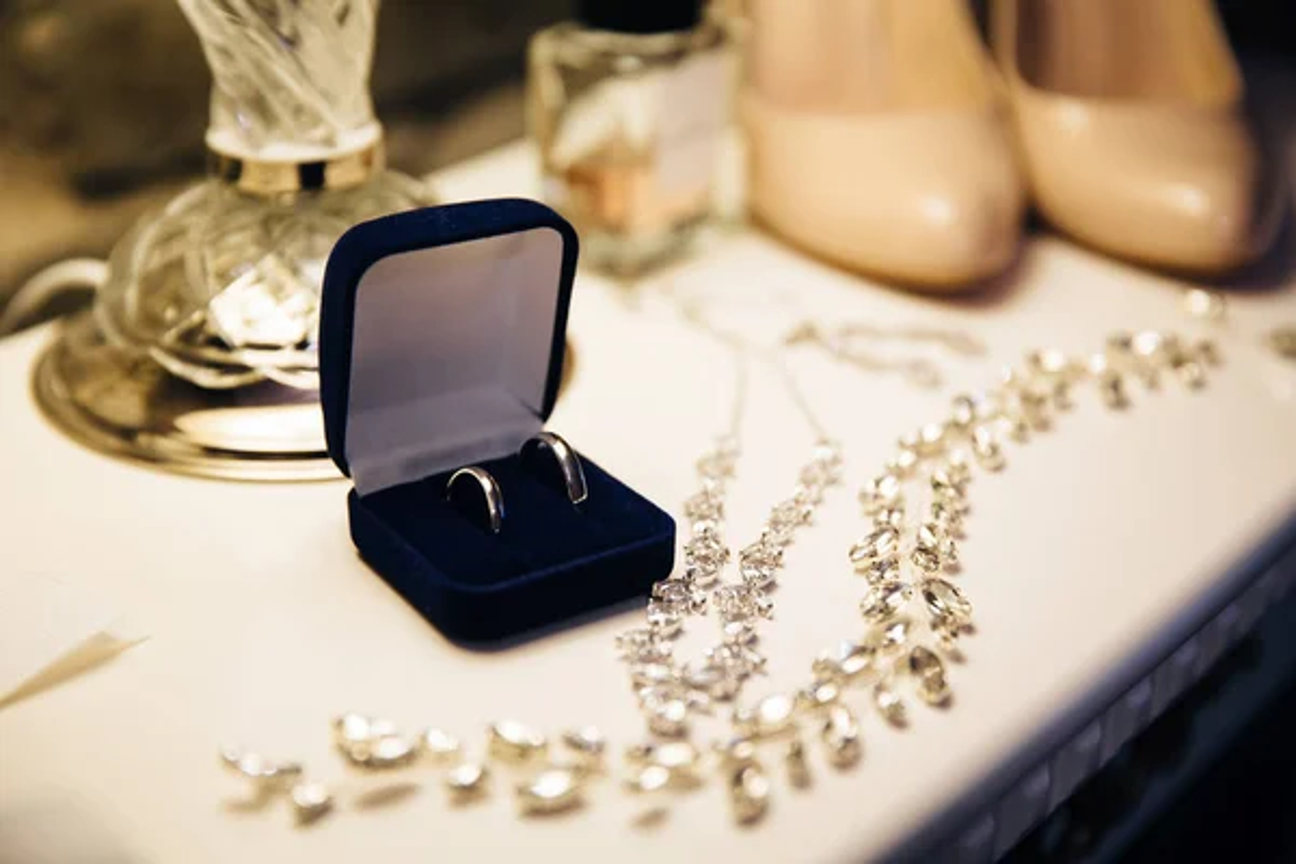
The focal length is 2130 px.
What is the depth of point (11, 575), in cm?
42.8
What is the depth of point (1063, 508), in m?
0.477
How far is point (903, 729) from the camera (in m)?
0.401
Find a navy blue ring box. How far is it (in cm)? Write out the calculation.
Pixel: (471, 402)
Endpoints: (407, 212), (536, 627)
Apparent span = √((536 − 407)² + (627 − 212)²) = 435 px
Physical span ≈ 8.8 cm
Distance = focal length × physical span / apparent span = 2130 × 8.8 / 435 = 43.1 cm
